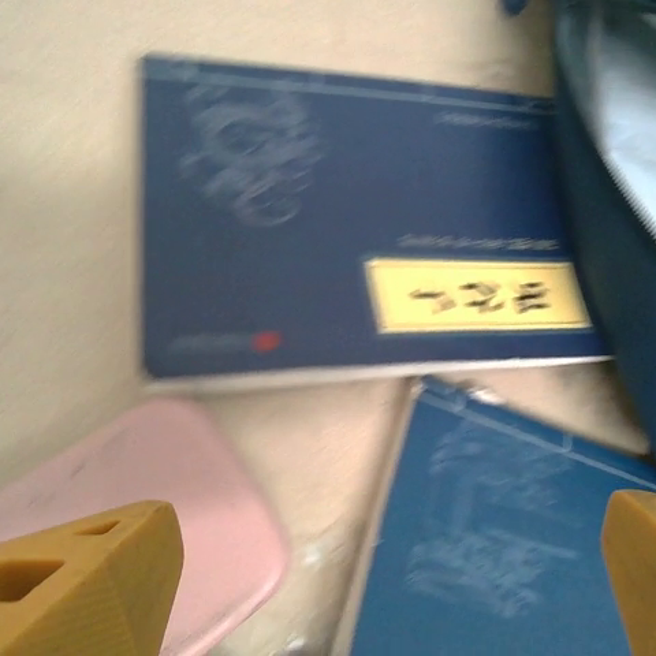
Centering the tool tip on the brighter blue notebook at (x=498, y=547) calls for a sideways translation of 4 centimetres to the right.
To grasp the dark blue notebook at (x=347, y=233), the jaws have to slide left.
Right now, the pink case at (x=194, y=481) is 8 centimetres from the gripper tips.
Only counting the approach direction, the brighter blue notebook at (x=498, y=547) is forward of the fingertip plane by 7 centimetres.
